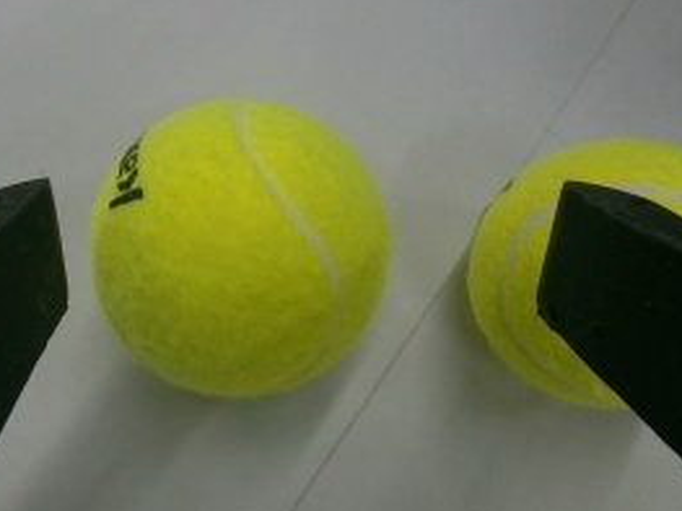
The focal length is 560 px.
Input: how much behind point (587, 325) is point (631, 73)
Use cm.
Output: Roughly 14.3 cm.
Input: Depth to point (252, 322), please. Use cm.
Output: Roughly 10.0 cm.
Input: what's the real distance point (631, 73) to point (120, 273)
Use cm.
Output: Roughly 21.6 cm.
Input: What is the true 3D distance from point (605, 154) to point (504, 164)? Use cm.
Output: Roughly 6.5 cm.
Input: Point (504, 164) further away than point (32, 68)? Yes or no?
Output: Yes.
